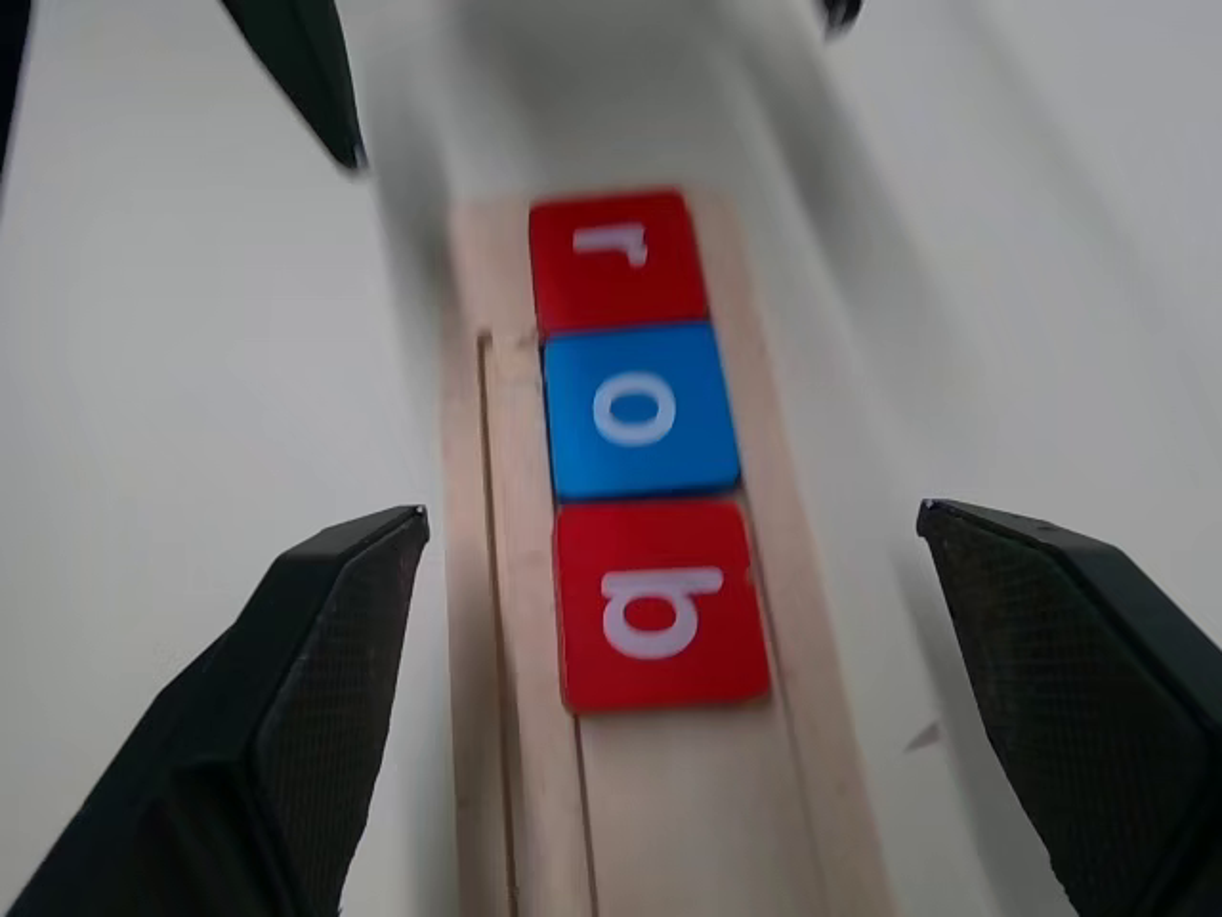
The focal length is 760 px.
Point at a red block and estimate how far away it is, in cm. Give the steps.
Location: (659, 610)
Edge pixels: (655, 502), (667, 706)
Apparent size = sqrt((667 - 655)^2 + (706 - 502)^2) = 204 px
Real size: about 2.8 cm
Distance from the camera = focal length * real size / apparent size = 760 * 2.8 / 204 = 10.4 cm
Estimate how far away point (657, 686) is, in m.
0.101
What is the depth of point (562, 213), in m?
0.132
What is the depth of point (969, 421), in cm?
12.7
